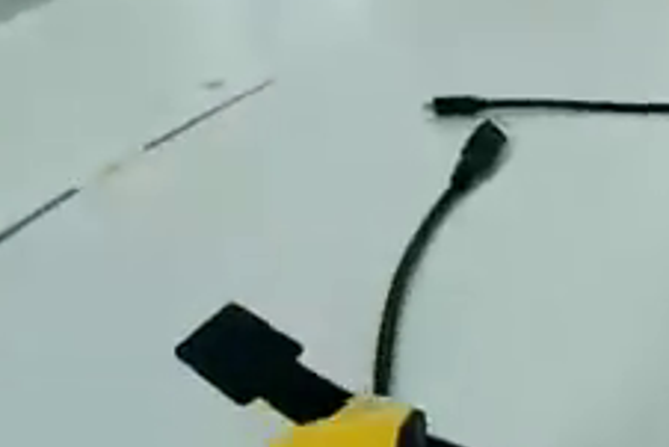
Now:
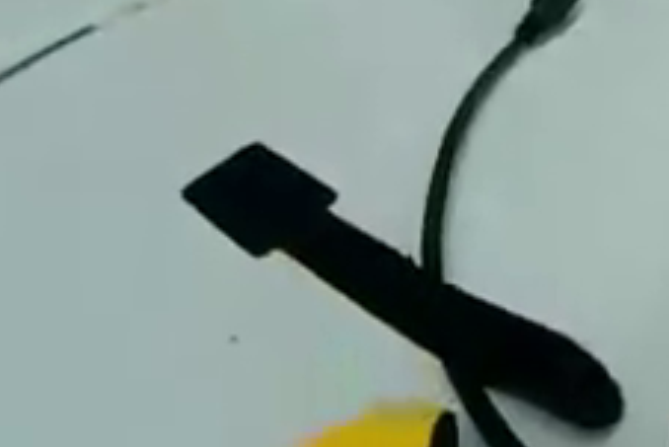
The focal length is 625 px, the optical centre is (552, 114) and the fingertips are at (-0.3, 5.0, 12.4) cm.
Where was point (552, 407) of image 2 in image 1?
out of view
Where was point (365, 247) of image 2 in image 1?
[328, 393]
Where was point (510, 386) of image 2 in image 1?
out of view
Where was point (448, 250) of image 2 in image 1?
[396, 390]
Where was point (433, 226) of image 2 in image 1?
[383, 370]
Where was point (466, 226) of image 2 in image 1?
[411, 368]
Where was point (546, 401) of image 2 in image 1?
out of view
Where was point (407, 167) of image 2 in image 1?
[359, 318]
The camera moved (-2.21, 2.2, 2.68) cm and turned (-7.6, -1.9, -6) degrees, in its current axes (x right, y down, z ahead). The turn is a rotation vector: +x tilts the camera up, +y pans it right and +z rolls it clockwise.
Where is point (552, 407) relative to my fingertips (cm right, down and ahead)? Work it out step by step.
In image 1: out of view, so can't triangulate
Estimated depth: about 13.2 cm
Right of the camera: about 0.0 cm
Down from the camera: about 6.7 cm
Offset = (right, down, depth) - fingertips = (0.0, 6.7, 13.2) - (-0.3, 5.0, 12.4) = (0.3, 1.7, 0.8) cm
Between the fingers? maybe
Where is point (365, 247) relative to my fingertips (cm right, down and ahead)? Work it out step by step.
In image 1: (328, 393)
Lens distortion: too large to triangulate
Estimated depth: about 16.6 cm
Right of the camera: about -5.2 cm
Down from the camera: about 3.7 cm
Offset = (right, down, depth) - fingertips = (-5.2, 3.7, 16.6) - (-0.3, 5.0, 12.4) = (-4.9, -1.3, 4.2) cm
Between the fingers? no
